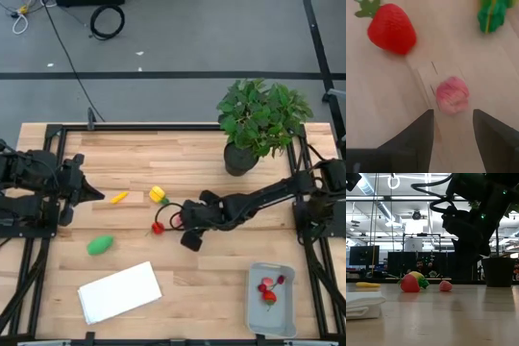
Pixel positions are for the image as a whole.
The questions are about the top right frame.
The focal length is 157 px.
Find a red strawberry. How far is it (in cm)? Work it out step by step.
Position in the image: (390, 31)
Edges: (367, 34), (404, 13)
Apparent size = √((404 - 367)² + (34 - 13)²) = 43 px
Actual size ≈ 3.8 cm
Distance = focal length · actual size / apparent size = 157 · 3.8 / 43 = 13.9 cm
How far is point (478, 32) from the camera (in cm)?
16.2
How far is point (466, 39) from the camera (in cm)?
16.0
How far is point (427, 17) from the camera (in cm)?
16.6
